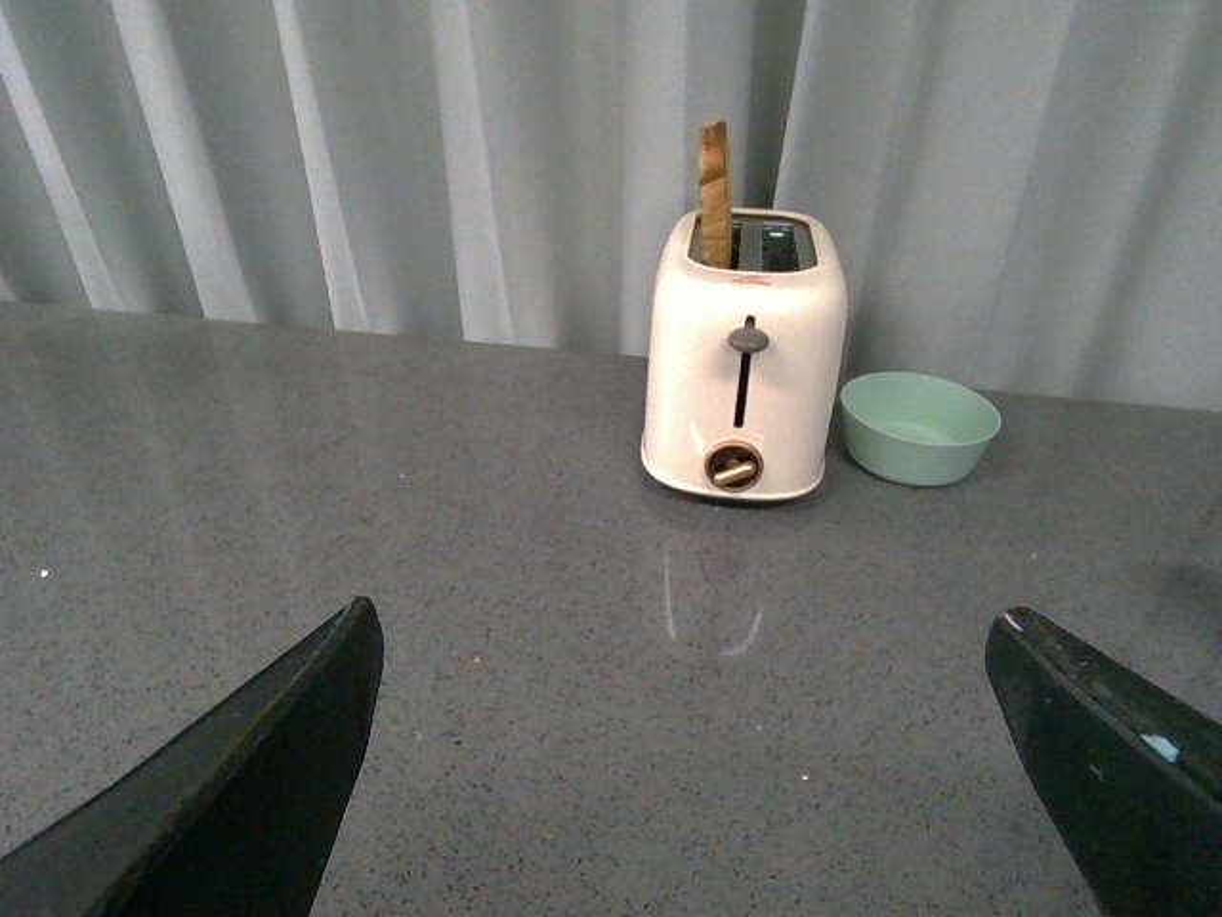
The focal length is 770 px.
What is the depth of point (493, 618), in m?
0.452
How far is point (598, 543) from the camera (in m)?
0.515
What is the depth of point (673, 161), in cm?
64.3
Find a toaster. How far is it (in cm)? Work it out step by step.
Location: (749, 335)
Endpoints: (649, 346), (839, 363)
Size in pixels = √((839 - 649)² + (363 - 346)²) = 191 px
True size ≈ 12.4 cm
Distance from the camera = focal length × true size / size in pixels = 770 × 12.4 / 191 = 50.0 cm
